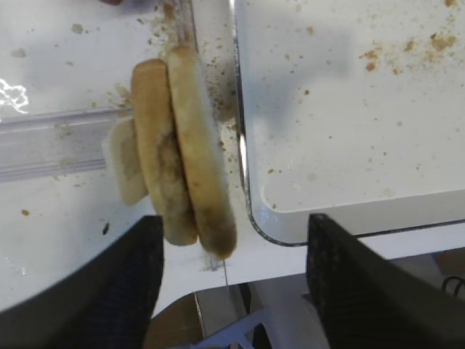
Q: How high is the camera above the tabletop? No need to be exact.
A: 212 millimetres.
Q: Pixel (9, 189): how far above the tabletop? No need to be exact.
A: 0 millimetres.
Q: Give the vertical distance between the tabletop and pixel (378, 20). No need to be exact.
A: 0 millimetres.
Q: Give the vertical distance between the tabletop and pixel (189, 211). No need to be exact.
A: 84 millimetres.
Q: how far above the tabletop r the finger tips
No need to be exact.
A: 106 millimetres.
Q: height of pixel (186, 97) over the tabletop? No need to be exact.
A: 81 millimetres.
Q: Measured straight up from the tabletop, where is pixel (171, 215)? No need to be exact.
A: 84 millimetres.
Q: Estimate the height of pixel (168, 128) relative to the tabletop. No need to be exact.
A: 82 millimetres.
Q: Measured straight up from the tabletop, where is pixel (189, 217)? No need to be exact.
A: 83 millimetres.
